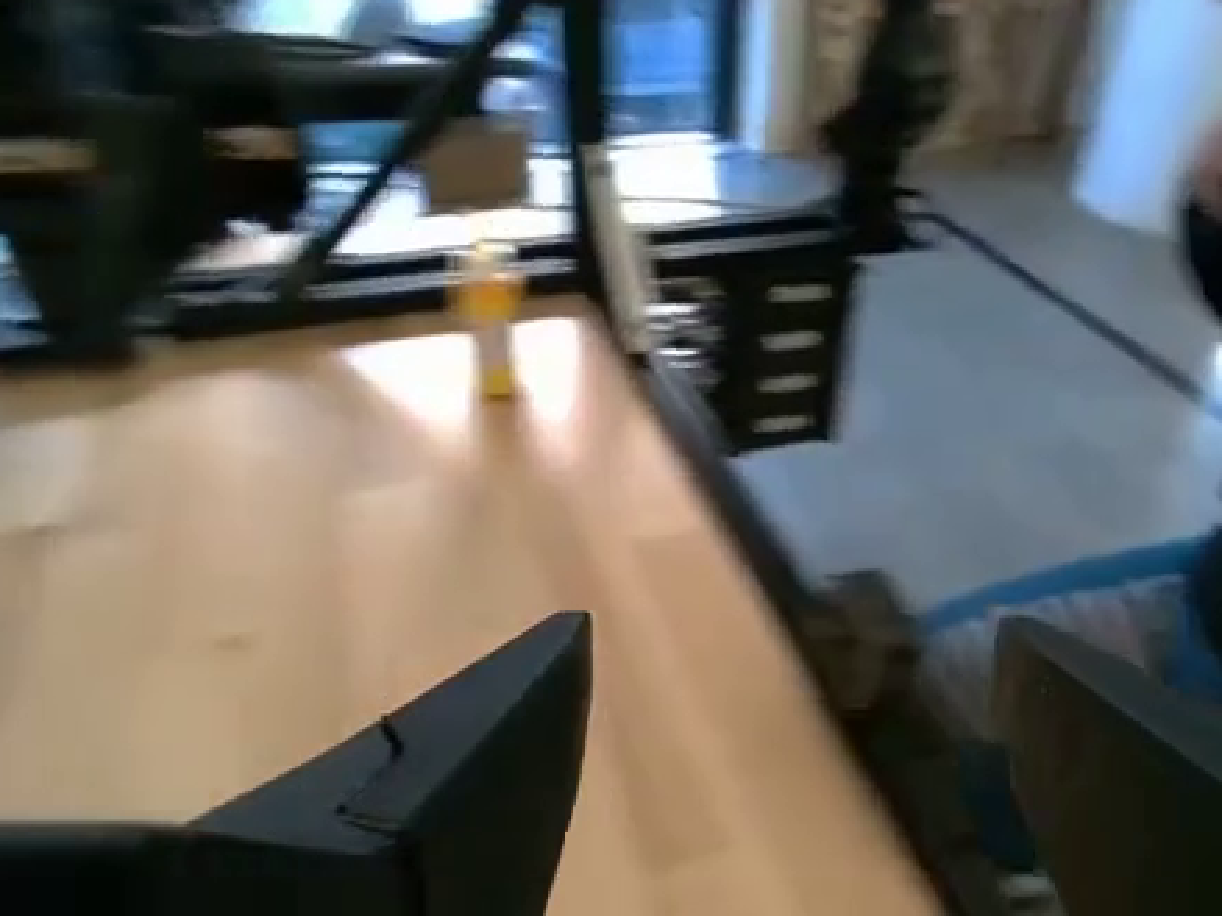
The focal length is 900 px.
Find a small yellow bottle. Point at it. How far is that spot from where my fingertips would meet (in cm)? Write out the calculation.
Where the fingertips would meet: at (790, 653), depth ≈ 11.0 cm
Small yellow bottle: at (491, 282), depth ≈ 54.1 cm
Ahead = object depth - fingertip depth = 54.1 - 11.0 = 43.1 cm
Right of the fingertips ≈ -14.0 cm
Down from the fingertips ≈ -14.7 cm
Total distance = √(ahead² + right² + down²) = √(43.1² + (-14.0)² + (-14.7)²) = 47.6 cm
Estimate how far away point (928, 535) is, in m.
1.82
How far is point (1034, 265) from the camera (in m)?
2.97
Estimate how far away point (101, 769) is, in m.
0.36
